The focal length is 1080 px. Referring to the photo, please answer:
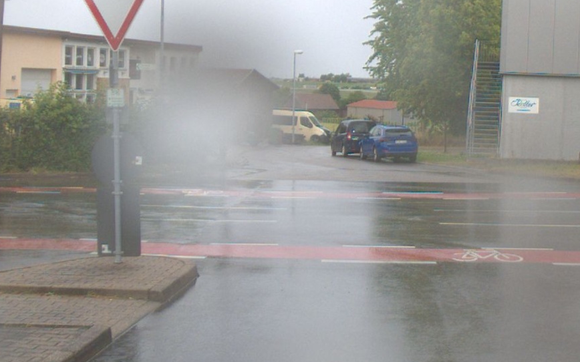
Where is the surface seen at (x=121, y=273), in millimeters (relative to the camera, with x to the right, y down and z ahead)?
(-1787, 938, 11607)

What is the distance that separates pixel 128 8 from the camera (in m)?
12.0

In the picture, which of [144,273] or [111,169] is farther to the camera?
[111,169]

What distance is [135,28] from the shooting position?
12054 millimetres

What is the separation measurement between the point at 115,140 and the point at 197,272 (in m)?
22.1

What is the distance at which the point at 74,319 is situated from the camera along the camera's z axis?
9.40 m

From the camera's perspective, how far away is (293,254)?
15182 millimetres

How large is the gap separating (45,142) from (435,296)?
74.9 ft

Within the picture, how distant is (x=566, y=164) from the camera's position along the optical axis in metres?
36.8

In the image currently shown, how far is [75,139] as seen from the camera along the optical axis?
1280 inches

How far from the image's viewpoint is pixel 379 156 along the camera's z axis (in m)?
45.3

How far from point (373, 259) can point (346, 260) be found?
0.45m

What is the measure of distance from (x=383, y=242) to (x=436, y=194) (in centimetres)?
1002

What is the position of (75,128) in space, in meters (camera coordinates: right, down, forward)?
(-6.35, -1.50, 32.29)

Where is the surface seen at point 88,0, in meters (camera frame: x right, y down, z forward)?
(-2.22, -1.90, 11.95)

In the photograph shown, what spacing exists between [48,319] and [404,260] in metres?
6.35

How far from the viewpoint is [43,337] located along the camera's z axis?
7932 mm

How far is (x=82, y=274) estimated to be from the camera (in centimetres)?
1161

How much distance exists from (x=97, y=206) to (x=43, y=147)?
2.58 meters
